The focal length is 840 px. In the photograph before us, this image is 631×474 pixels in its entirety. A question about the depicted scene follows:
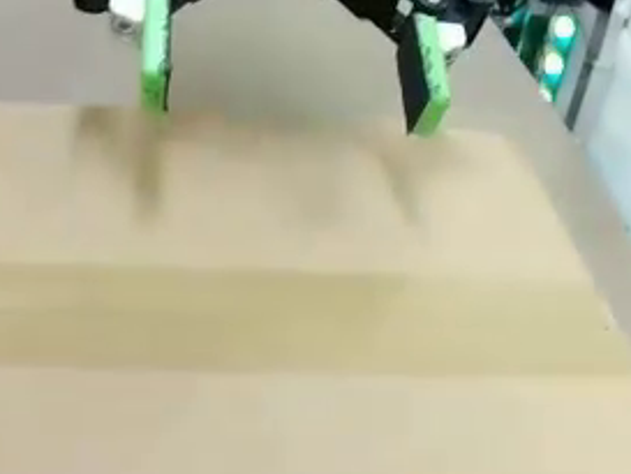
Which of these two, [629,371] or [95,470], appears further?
[629,371]

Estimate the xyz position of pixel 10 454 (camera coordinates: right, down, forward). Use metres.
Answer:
(-0.076, 0.055, 0.195)

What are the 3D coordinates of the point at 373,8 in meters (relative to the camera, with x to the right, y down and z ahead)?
(0.024, -0.088, 0.316)

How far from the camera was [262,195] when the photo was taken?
30.0 centimetres

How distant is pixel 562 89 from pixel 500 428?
206.3 centimetres

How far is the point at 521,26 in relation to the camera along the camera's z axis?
200.8 centimetres

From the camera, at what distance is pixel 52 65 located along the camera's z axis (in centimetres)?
56.2

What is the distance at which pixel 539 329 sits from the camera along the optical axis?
0.27 metres

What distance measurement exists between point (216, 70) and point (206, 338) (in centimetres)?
37.7

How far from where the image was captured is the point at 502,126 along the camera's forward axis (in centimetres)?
59.1

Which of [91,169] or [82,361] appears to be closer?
[82,361]

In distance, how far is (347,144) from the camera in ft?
1.10

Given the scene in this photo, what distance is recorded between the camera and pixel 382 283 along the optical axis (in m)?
0.27

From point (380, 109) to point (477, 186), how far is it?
26.0cm

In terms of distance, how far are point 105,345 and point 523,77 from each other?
0.51 m

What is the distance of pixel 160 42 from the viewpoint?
0.868 ft

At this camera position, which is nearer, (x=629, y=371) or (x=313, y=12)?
(x=629, y=371)

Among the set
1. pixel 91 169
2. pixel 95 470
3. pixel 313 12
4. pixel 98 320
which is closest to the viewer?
pixel 95 470

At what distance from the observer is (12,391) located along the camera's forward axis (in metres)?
0.21

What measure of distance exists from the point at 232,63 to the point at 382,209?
0.33 meters

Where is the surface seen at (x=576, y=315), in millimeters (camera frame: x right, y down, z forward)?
(89, 25, 275)

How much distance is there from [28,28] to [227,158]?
36.9 centimetres

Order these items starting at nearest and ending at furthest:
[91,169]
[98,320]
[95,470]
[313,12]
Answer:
[95,470] < [98,320] < [91,169] < [313,12]
